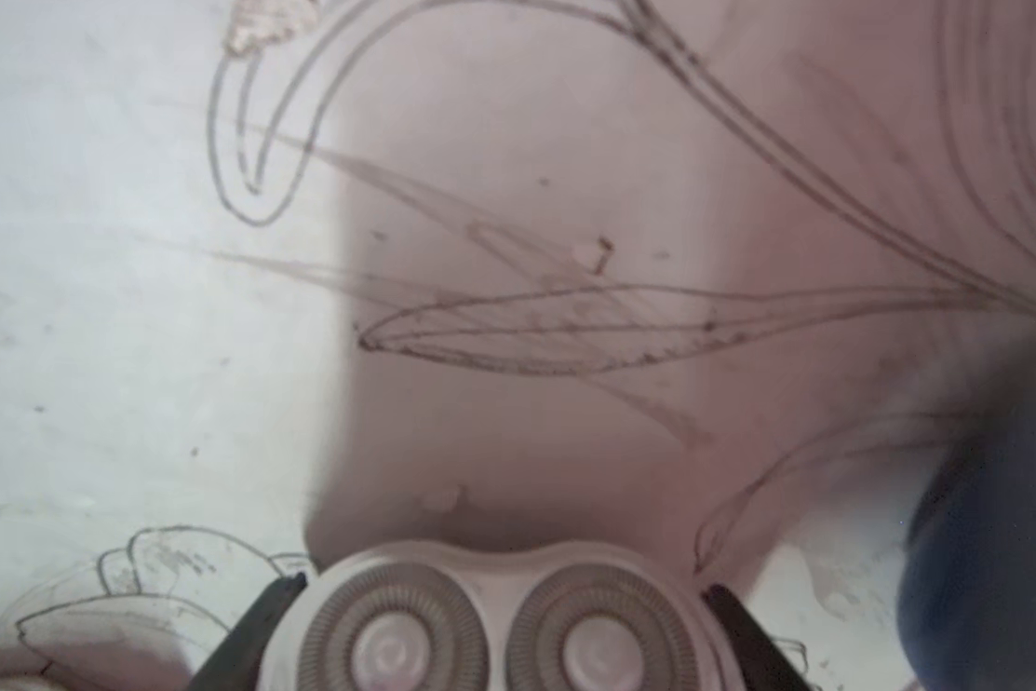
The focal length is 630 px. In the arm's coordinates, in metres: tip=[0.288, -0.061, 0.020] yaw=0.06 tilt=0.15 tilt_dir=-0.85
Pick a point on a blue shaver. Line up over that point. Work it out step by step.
Blue shaver: pixel (495, 674)
Where the gripper would land: (497, 559)
Gap right in the picture ≈ -0.002 m
Gap up in the picture ≈ 0.026 m, ignoring height (the point only appears below the landing spot because of the viewpoint)
Picture right, in the arm's axes = (cos(yaw), sin(yaw)) = (cos(0.06), sin(0.06)) = (0.998, 0.060)
Picture up, in the arm's axes = (-sin(yaw), cos(yaw)) = (-0.060, 0.998)
Move = gap right · picture right + gap up · picture up = -0.002 · (0.998, 0.060) + 0.026 · (-0.060, 0.998) = (-0.004, 0.026) m
New position = tip + move = (0.288, -0.061) + (-0.004, 0.026) = (0.284, -0.035) m
Distance to move = √((-0.004)² + 0.026²) = 0.026 m
Lined up already (within 0.02 m)? 0.026 ≥ 0.02, so no
